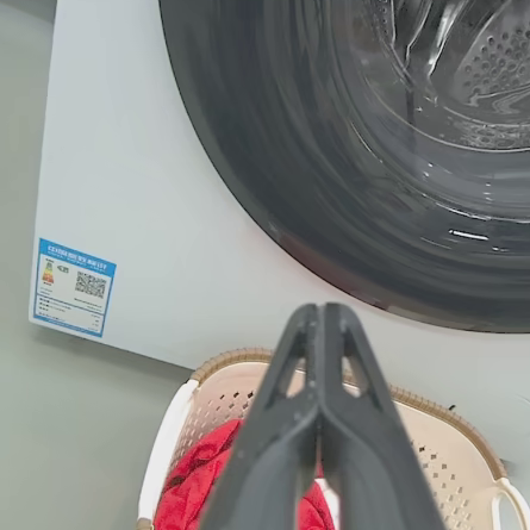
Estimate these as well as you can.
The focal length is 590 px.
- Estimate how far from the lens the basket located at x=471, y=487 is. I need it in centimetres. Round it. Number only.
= 54
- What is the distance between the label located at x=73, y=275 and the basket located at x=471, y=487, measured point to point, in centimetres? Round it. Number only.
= 42
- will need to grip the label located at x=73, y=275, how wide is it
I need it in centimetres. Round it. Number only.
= 7
